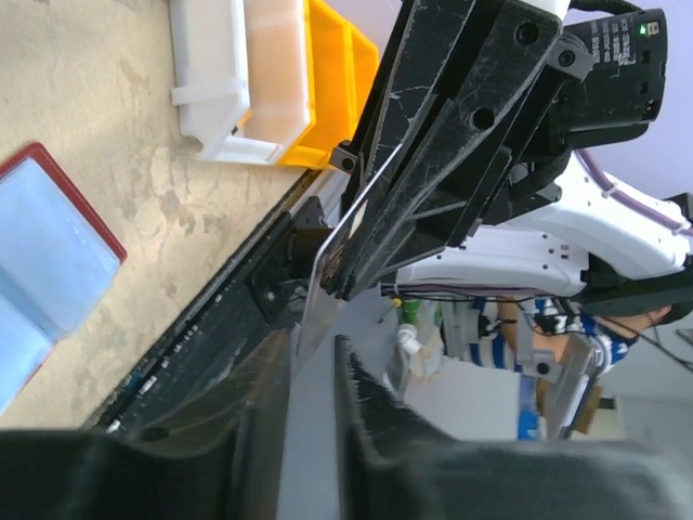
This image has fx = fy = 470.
Operator: how far away is the spot at pixel (99, 242) from the spot at pixel (428, 157)
Answer in mm.
Robot: ~265 millimeters.
Operator: Give the depth of the spot at pixel (665, 251) relative to the camera. Answer in mm.
Robot: ~399 millimeters.
Operator: Could you estimate how far the spot at pixel (428, 157) is from the camera (mm)?
Robot: ~165 millimeters.
Operator: Give me the range from the camera to the spot at pixel (394, 166). Answer in mm.
Robot: ~166 millimeters.
Operator: Depth estimate for the spot at pixel (57, 108), please. Answer in mm.
Robot: ~311 millimeters.
Operator: In this image, is the spot at pixel (530, 209) over 100 millimeters away from the camera? Yes or no?
Robot: Yes.
